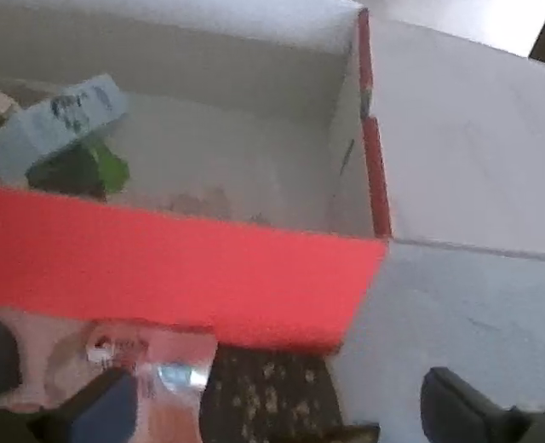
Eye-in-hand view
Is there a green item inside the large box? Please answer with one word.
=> Yes
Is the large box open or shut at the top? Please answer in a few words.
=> Open at the top
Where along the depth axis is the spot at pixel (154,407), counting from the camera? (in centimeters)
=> 29.9 centimetres
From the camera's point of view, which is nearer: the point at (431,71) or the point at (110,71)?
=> the point at (110,71)
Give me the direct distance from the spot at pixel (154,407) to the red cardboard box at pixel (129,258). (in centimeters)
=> 7.6 centimetres
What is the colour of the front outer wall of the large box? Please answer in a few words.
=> Bright red
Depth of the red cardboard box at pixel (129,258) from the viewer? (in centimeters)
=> 28.5 centimetres
